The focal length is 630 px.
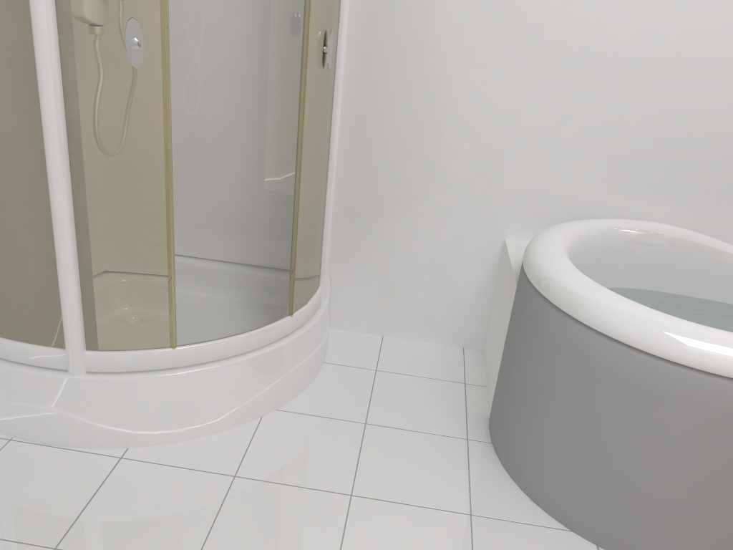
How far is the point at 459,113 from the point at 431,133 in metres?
0.12

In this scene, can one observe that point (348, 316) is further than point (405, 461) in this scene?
Yes

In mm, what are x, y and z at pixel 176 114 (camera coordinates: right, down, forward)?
(-704, -596, 2353)

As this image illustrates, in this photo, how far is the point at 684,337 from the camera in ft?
4.70

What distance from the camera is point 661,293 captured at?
2.22 meters

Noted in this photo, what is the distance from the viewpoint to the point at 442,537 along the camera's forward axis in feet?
5.44

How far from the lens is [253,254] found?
2.54 m

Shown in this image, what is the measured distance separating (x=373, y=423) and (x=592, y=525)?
0.72m

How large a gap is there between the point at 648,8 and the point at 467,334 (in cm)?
132

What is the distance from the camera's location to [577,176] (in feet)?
7.49

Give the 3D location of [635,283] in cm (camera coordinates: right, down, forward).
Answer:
(94, 3, 223)

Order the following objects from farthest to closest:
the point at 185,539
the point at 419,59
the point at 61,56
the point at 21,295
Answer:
the point at 419,59
the point at 21,295
the point at 185,539
the point at 61,56

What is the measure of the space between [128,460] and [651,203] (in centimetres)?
194

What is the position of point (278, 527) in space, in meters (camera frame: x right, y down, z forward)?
(-0.23, 0.65, 1.63)

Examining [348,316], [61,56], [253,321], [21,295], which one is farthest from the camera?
[348,316]

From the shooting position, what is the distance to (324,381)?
7.46ft

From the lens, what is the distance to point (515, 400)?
186cm

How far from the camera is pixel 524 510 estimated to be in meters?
1.78

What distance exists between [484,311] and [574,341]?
3.03 ft

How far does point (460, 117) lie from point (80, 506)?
1.69 metres

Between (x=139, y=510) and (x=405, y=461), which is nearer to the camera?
(x=139, y=510)

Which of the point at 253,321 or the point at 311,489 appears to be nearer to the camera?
the point at 311,489

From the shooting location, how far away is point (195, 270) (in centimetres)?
254
